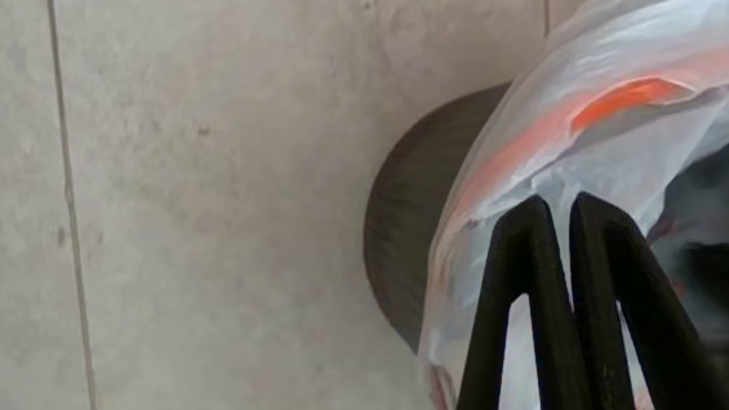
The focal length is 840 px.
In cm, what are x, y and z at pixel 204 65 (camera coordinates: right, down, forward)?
(-9.4, -8.4, 53.6)

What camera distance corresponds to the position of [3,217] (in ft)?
1.69

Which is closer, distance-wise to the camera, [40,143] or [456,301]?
[456,301]

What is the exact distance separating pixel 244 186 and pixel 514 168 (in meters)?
0.29

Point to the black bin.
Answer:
(405, 224)

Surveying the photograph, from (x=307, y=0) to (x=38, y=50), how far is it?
0.16m

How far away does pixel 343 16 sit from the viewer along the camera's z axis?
0.55 metres

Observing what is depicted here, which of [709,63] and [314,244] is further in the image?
[314,244]

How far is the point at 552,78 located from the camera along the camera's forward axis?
29.2cm

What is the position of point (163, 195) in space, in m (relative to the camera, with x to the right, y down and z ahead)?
(-0.119, -0.005, 0.534)

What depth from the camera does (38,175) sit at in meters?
0.52

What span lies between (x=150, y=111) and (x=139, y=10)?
2.30 inches

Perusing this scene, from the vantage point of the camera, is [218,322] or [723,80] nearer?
[723,80]

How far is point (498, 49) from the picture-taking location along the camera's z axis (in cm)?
57.4

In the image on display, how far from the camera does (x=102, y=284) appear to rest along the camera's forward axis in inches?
20.84

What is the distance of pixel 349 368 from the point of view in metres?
0.56

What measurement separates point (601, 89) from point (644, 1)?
0.05 m

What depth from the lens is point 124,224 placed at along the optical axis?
0.53 m
